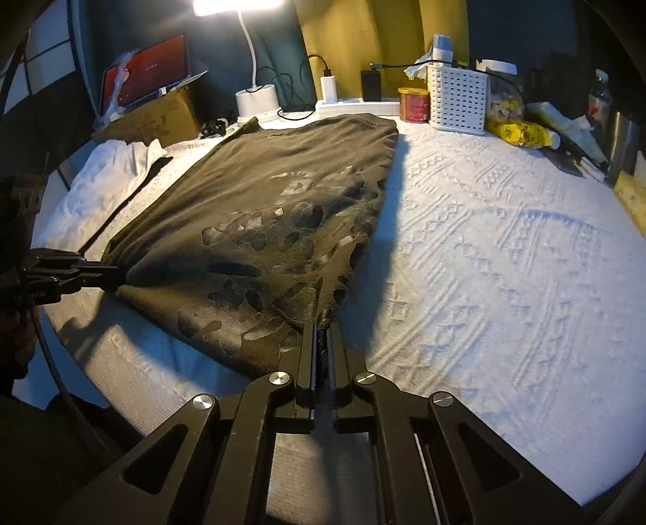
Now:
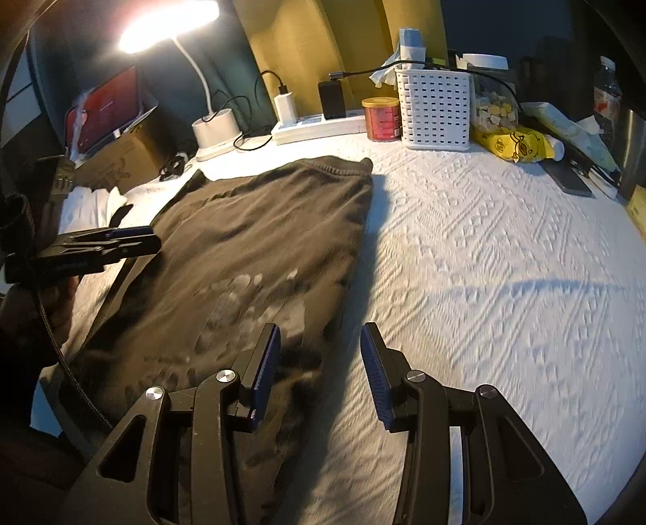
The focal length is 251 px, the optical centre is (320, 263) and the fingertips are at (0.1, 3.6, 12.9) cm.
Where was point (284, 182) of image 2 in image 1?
[333, 126]
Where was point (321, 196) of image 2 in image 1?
[363, 135]
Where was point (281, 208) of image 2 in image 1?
[332, 140]
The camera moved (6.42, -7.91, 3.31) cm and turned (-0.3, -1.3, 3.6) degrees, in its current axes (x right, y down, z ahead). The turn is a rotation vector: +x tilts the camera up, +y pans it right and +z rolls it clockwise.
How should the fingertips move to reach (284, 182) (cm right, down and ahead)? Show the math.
Same point in image 1: (333, 126)
Lens distortion: noticeable, but triangulation still works here
With the camera's turn undone = (333, 126) rotated by (0.3, 1.3, -3.6) degrees = (330, 123)
Parallax in y = 123 - 182 = -59 px
Pixels from centre = 123 - 263 = -140 px
Depth = (focal length × move down - pixels from centre × move ahead) / parallax = (251 × (-7.91) - (-140) × 3.31) / (-59) = (-1985.41 - (-463.4)) / (-59) = -1522.01 / (-59) = 25.8 cm
Right of the camera ≈ -3.8 cm
Down from the camera ≈ -8.8 cm
From the fingertips = (right, down, depth) - fingertips = (-3.8, -8.8, 25.8) - (0.1, 3.6, 12.9) = (-3.9, -12.4, 12.9) cm
Between the fingers? no
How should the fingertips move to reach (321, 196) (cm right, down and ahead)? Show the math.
Same point in image 1: (363, 135)
Lens distortion: too large to triangulate
Estimated depth ≈ 22.7 cm
Right of the camera ≈ 0.1 cm
Down from the camera ≈ -6.3 cm
From the fingertips = (right, down, depth) - fingertips = (0.1, -6.3, 22.7) - (0.1, 3.6, 12.9) = (0.0, -9.9, 9.8) cm
Between the fingers? no
